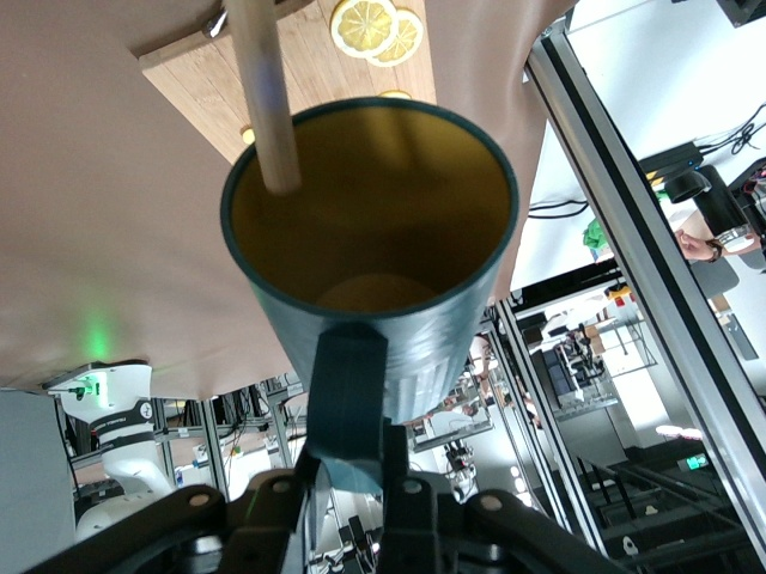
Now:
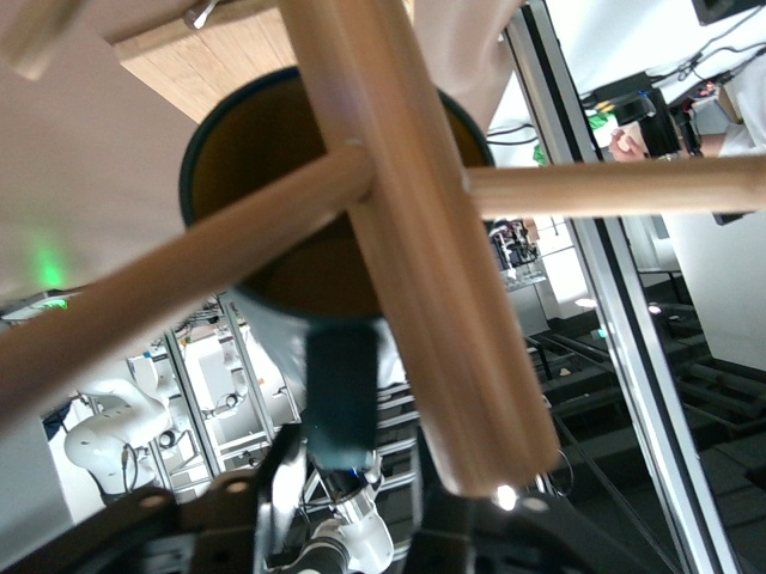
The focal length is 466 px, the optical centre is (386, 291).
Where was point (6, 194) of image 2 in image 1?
[48, 230]
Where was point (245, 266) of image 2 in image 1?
moved
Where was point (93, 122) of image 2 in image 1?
[125, 149]
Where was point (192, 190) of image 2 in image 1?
moved
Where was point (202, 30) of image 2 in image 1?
[218, 38]
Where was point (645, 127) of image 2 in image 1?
[703, 204]
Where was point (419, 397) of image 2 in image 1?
moved
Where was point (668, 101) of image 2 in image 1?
[727, 182]
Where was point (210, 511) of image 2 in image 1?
on the gripper
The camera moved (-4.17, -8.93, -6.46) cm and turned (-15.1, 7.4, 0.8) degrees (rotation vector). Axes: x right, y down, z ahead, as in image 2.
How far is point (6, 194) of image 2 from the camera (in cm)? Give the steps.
In image 1: (48, 230)
Lens distortion: small
With the camera's turn undone = (48, 230) rotated by (15.1, -7.4, -0.8) degrees = (-89, 88)
Shift in y = 88 - 194 = -106 px
Pixels from centre = 88 - 291 = -203 px
Depth = (focal length · move down - pixels from centre · move ahead) / shift = (466 · (-8.93) - (-203) · (-6.46)) / (-106) = (-4161.38 - 1311.38) / (-106) = -5472.76 / (-106) = 51.6 cm
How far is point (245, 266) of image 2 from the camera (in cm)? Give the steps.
In image 1: it moved, so can't triangulate
Depth ≈ 6.8 cm
